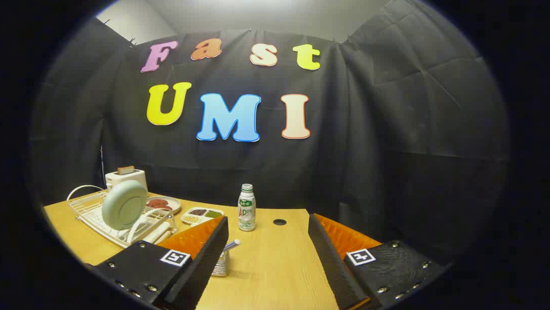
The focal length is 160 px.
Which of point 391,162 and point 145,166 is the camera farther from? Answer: The farther one is point 145,166.
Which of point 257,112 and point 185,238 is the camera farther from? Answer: The farther one is point 257,112.
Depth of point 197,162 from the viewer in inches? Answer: Looks like 32.4 inches.
